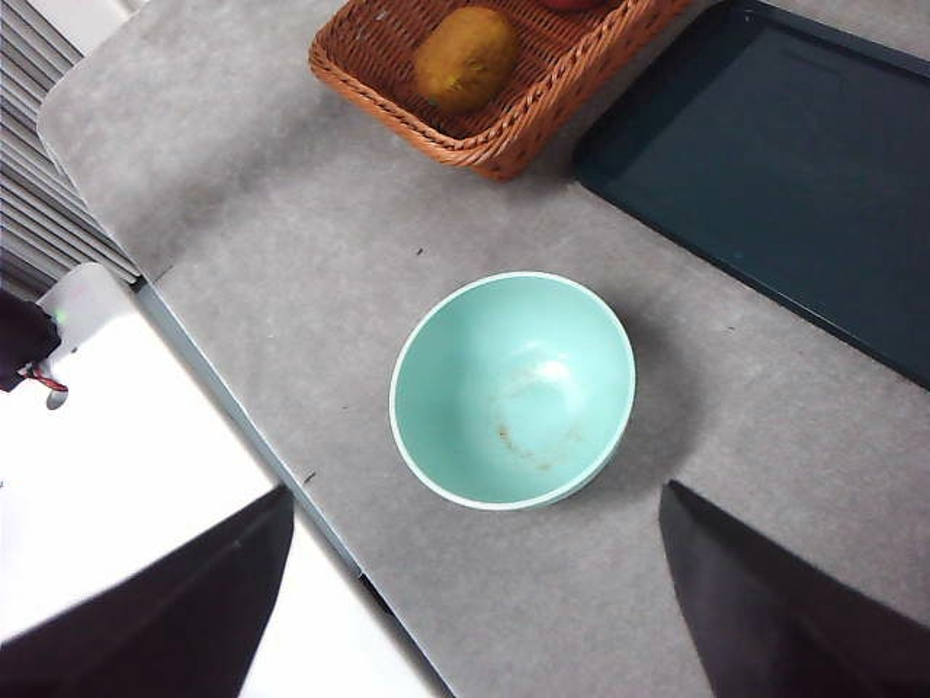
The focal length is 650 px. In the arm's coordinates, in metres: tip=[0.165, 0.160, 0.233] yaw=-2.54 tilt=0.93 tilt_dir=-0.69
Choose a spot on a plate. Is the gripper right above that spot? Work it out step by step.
Plate: pixel (770, 159)
Going straight down, the gripper lands at: (635, 631)
Gap right in the image ≈ 0.102 m
Gap up in the image ≈ 0.239 m
Image right, in the arm's axes = (cos(yaw), sin(yaw)) = (cos(-2.54), sin(-2.54)) = (-0.824, -0.566)
Image up, in the arm's axes = (-sin(yaw), cos(yaw)) = (0.566, -0.824)
Move = gap right × image right + gap up × image up = 0.102 × (-0.824, -0.566) + 0.239 × (0.566, -0.824) = (0.051, -0.255) m
New position = tip + move = (0.165, 0.160) + (0.051, -0.255) = (0.216, -0.095) m
Length of the move = √(0.051² + (-0.255)²) = 0.260 m
Lined up (within 0.02 m)? 0.260 ≥ 0.02, so no
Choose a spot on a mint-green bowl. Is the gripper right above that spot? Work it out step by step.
Mint-green bowl: pixel (513, 388)
Going straight down, the gripper lands at: (635, 631)
Gap right in the image ≈ -0.052 m
Gap up in the image ≈ 0.123 m
Image right, in the arm's axes = (cos(yaw), sin(yaw)) = (cos(-2.54), sin(-2.54)) = (-0.824, -0.566)
Image up, in the arm's axes = (-sin(yaw), cos(yaw)) = (0.566, -0.824)
Move = gap right × image right + gap up × image up = -0.052 × (-0.824, -0.566) + 0.123 × (0.566, -0.824) = (0.112, -0.072) m
New position = tip + move = (0.165, 0.160) + (0.112, -0.072) = (0.277, 0.088) m
Length of the move = √(0.112² + (-0.072)²) = 0.133 m
Lined up (within 0.02 m)? 0.133 ≥ 0.02, so no
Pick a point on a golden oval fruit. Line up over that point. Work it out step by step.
Golden oval fruit: pixel (467, 57)
Going straight down, the gripper lands at: (635, 631)
Gap right in the image ≈ -0.061 m
Gap up in the image ≈ 0.330 m
Image right, in the arm's axes = (cos(yaw), sin(yaw)) = (cos(-2.54), sin(-2.54)) = (-0.824, -0.566)
Image up, in the arm's axes = (-sin(yaw), cos(yaw)) = (0.566, -0.824)
Move = gap right × image right + gap up × image up = -0.061 × (-0.824, -0.566) + 0.330 × (0.566, -0.824) = (0.237, -0.237) m
New position = tip + move = (0.165, 0.160) + (0.237, -0.237) = (0.402, -0.077) m
Length of the move = √(0.237² + (-0.237)²) = 0.335 m
Lined up before moving (within 0.02 m)? 0.335 ≥ 0.02, so no
